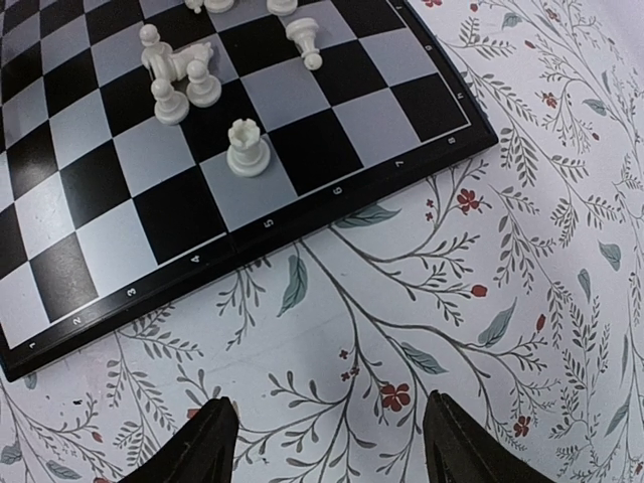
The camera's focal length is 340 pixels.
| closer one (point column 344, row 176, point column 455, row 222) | Point column 344, row 176. |
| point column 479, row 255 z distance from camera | 16.6 cm. |
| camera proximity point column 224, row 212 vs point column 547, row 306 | Point column 224, row 212. |
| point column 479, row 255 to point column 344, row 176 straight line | 8.3 cm. |
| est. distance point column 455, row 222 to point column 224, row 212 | 11.2 cm. |
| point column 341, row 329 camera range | 15.2 cm. |
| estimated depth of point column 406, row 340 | 15.6 cm. |
